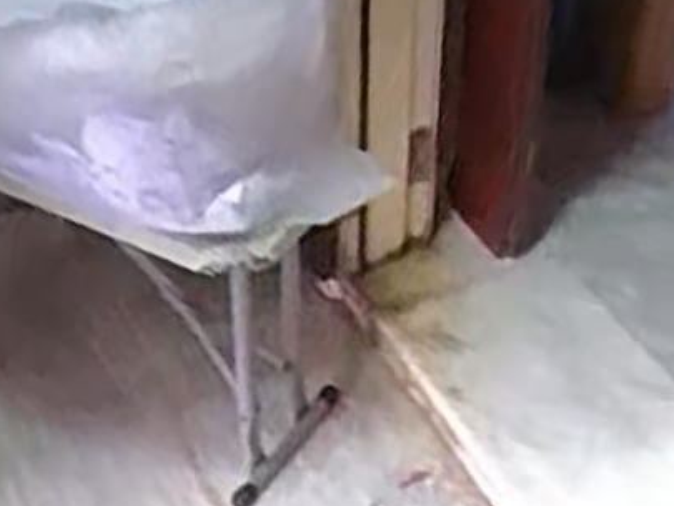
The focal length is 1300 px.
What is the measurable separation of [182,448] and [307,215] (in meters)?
0.493

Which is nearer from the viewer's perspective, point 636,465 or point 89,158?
point 89,158

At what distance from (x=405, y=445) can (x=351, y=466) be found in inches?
3.04

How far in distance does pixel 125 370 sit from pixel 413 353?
1.290ft

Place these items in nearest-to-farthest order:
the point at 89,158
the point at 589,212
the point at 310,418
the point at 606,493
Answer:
the point at 89,158
the point at 606,493
the point at 310,418
the point at 589,212

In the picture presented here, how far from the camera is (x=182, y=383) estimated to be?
5.618 ft

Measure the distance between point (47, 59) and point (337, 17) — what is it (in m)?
0.336

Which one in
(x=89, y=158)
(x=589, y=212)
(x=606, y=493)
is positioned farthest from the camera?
(x=589, y=212)

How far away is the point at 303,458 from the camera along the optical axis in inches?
62.62

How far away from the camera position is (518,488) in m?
1.591

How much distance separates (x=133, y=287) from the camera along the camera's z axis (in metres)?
1.703

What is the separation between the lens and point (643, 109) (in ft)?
5.657

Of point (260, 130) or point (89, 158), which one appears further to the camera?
point (260, 130)

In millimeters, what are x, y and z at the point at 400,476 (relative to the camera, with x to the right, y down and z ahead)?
(79, 280, 1625)

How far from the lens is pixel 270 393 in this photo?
165.6 cm

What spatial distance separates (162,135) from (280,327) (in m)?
0.430

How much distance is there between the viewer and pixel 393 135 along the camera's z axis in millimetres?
1768

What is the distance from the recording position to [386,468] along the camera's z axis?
1.632 meters

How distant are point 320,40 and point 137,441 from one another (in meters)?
0.623

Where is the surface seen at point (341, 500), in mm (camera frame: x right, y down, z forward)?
(6, 303, 1592)

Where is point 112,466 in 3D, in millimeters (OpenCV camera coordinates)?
(-276, 263, 1602)

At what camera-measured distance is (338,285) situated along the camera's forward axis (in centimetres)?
180.4

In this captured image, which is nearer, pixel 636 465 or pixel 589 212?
pixel 636 465
